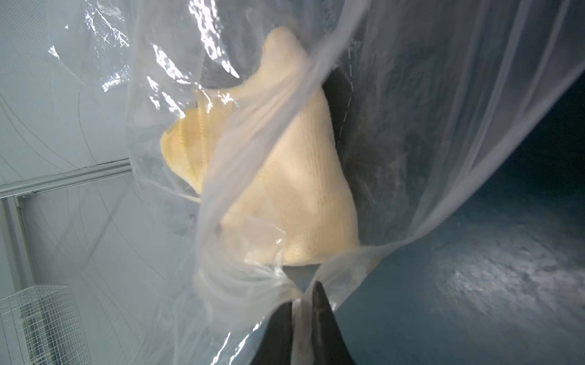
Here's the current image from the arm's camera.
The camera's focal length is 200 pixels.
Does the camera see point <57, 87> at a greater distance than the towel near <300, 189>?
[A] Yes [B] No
[A]
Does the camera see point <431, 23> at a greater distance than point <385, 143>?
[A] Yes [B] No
[B]
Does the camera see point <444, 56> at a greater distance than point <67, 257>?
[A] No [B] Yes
[A]
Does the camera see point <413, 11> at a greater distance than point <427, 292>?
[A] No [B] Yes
[A]
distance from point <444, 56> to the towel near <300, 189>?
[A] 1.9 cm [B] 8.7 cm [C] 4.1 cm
[B]
